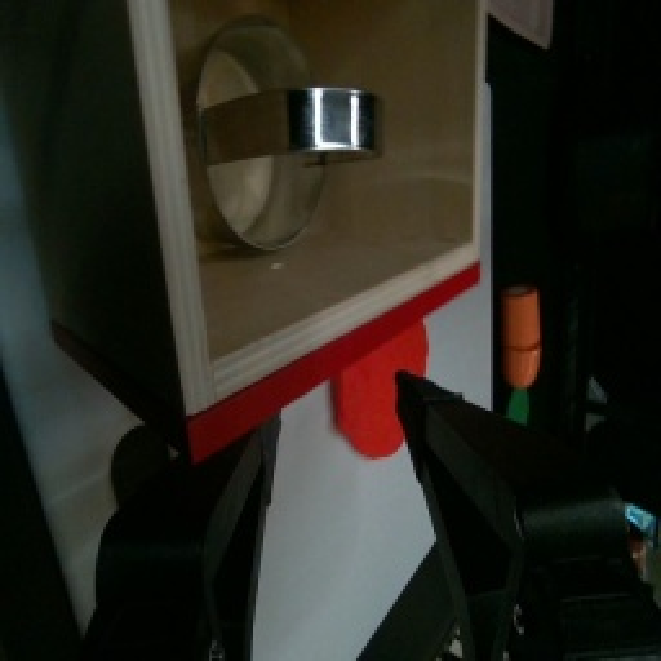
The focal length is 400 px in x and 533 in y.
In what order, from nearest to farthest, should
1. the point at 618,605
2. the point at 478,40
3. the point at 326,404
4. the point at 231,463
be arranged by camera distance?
the point at 618,605 < the point at 231,463 < the point at 478,40 < the point at 326,404

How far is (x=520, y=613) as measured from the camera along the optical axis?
0.075 m

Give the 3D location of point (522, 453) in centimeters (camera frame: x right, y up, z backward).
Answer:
(4.1, -1.9, -8.5)

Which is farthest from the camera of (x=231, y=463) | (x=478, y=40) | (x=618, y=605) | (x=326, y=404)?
(x=326, y=404)

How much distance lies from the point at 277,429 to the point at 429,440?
5.3 cm

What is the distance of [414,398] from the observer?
127 millimetres

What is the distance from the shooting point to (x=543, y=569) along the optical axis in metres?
0.071

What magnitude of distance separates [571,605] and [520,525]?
0.012 m

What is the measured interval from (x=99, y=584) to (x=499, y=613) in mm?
88

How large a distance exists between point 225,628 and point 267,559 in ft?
0.343

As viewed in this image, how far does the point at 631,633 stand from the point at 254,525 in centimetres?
8.5

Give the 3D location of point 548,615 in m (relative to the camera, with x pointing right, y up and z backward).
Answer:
(0.036, -0.035, -0.066)

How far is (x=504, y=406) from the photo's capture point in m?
0.481

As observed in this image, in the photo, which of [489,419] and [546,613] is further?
[489,419]

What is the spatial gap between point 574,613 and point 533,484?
16 millimetres

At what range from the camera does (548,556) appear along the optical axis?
71mm

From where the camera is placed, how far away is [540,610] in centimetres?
6.8

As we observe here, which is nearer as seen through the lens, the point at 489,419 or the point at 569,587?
the point at 569,587

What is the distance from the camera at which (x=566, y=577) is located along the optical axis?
0.070 meters

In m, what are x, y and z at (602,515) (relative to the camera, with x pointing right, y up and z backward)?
(0.049, -0.025, -0.072)

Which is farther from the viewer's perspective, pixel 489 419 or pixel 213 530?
pixel 489 419

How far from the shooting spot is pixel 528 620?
7.2 cm

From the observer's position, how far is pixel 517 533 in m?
0.073
